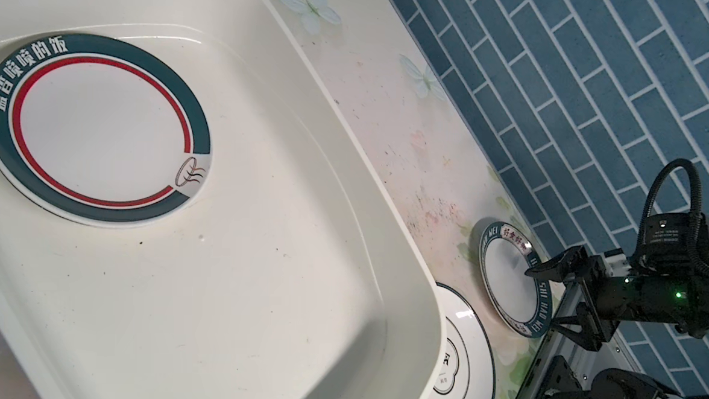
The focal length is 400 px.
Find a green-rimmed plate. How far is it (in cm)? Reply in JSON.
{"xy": [91, 114], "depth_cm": 35.8}
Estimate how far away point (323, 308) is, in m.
0.44
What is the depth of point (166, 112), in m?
0.39
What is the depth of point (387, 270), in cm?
45.3
